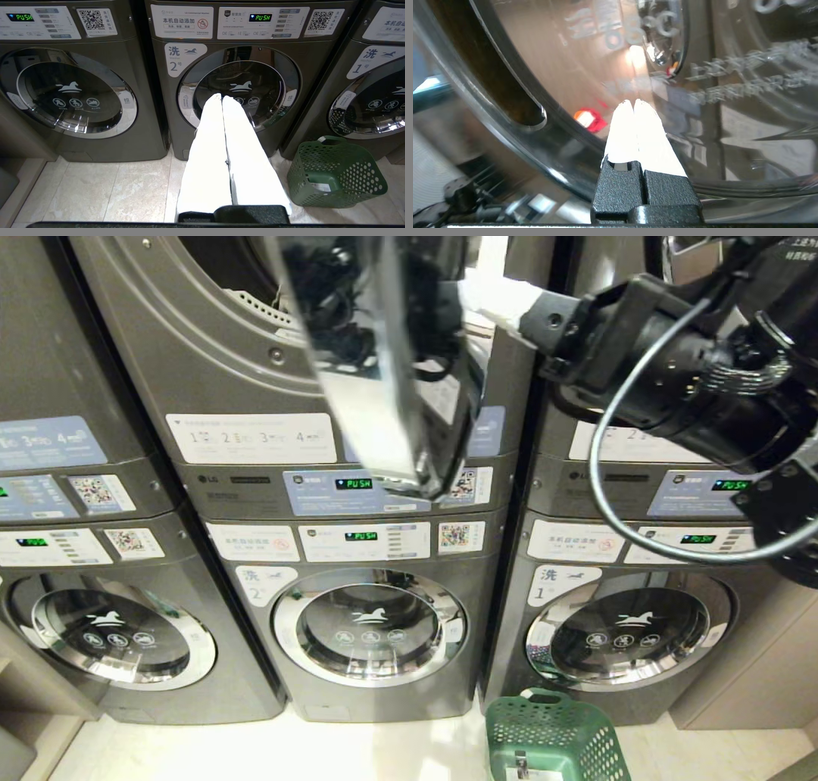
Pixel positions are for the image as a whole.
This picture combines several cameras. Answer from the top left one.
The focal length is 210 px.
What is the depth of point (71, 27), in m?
0.67
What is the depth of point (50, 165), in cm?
136.7
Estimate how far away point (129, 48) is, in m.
0.76
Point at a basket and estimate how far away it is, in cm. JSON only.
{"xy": [335, 172], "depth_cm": 129.0}
